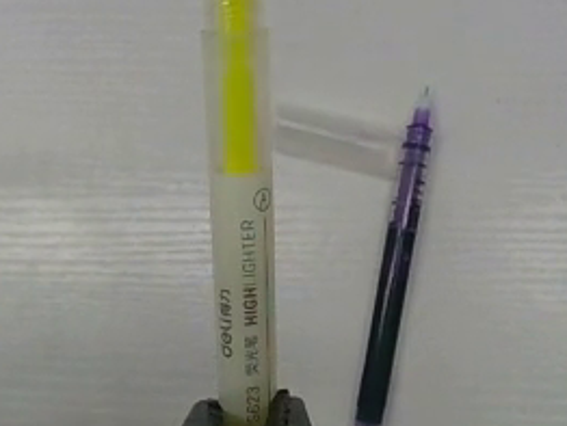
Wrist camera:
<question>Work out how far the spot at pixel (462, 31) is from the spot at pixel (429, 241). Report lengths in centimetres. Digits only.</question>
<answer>6.9</answer>
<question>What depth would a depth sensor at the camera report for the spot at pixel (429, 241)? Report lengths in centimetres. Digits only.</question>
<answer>27.9</answer>
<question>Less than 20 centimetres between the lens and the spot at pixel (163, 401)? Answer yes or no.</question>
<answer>no</answer>
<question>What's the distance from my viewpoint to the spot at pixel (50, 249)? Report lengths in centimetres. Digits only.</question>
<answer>30.0</answer>
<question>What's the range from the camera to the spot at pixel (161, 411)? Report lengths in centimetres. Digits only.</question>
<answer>28.6</answer>
